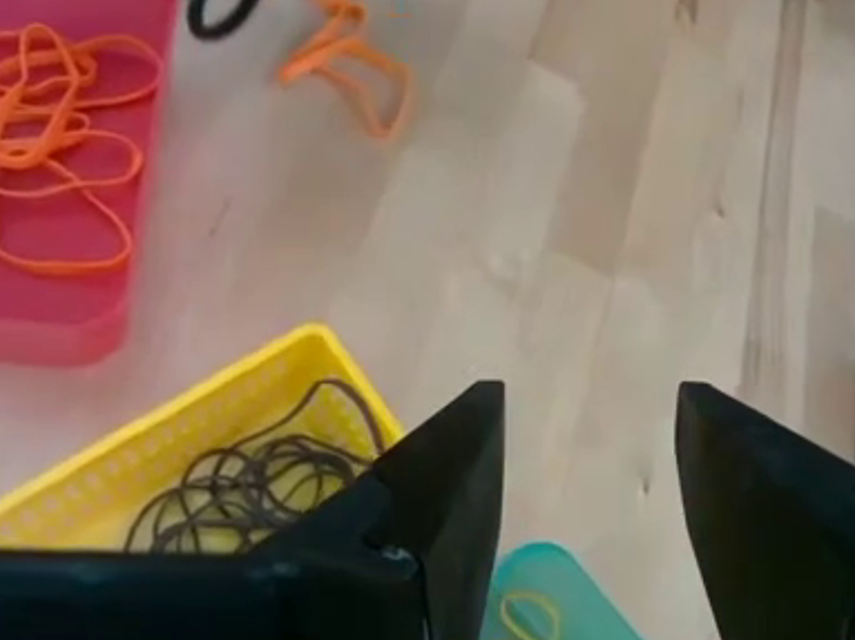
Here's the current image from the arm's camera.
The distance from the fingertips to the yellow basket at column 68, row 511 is twenty-three centimetres.
